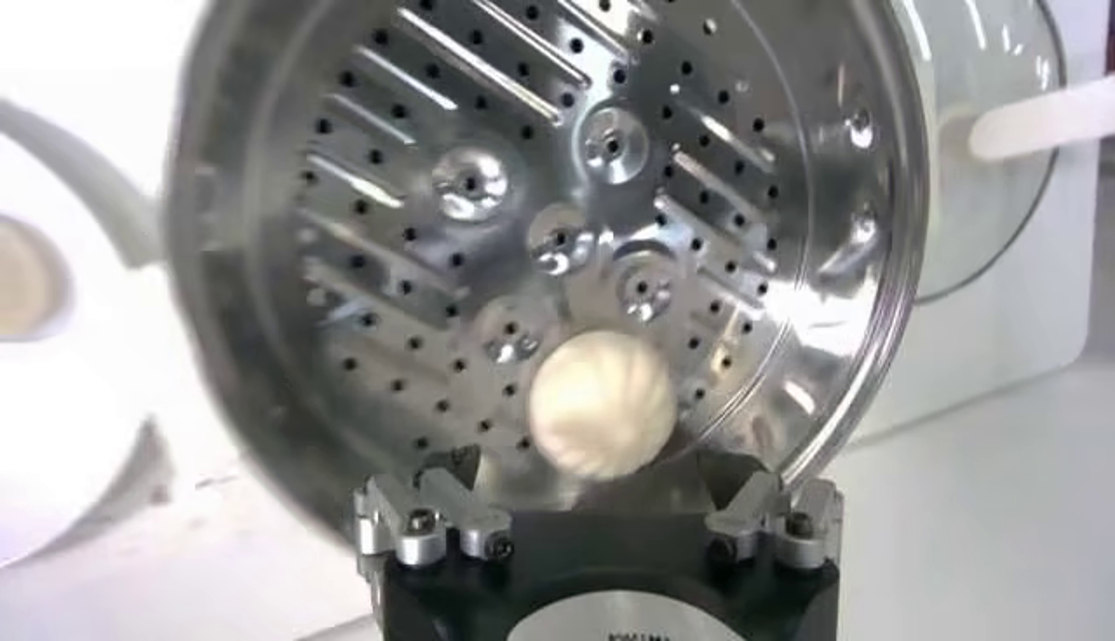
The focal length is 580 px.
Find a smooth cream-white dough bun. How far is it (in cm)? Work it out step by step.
Location: (601, 391)
Opposite edges: (603, 331), (603, 479)
Size in pixels = 479 − 331 = 148 px
Physical size ≈ 7.2 cm
Depth = focal length × physical size ÷ size in pixels = 580 × 7.2 ÷ 148 = 28.2 cm
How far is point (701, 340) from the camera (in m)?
0.321
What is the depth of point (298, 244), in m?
0.257
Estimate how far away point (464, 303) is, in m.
0.282
